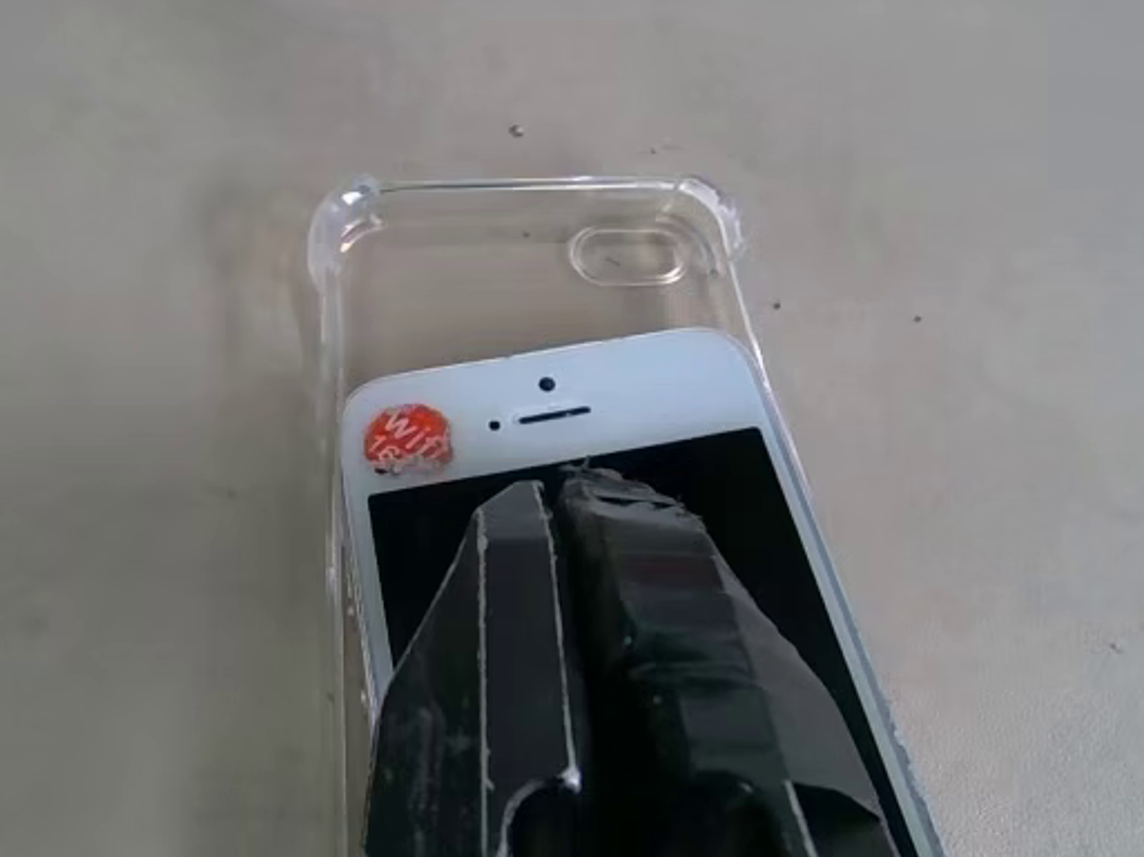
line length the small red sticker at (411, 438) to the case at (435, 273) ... 3 cm.
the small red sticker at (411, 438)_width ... 1 cm.
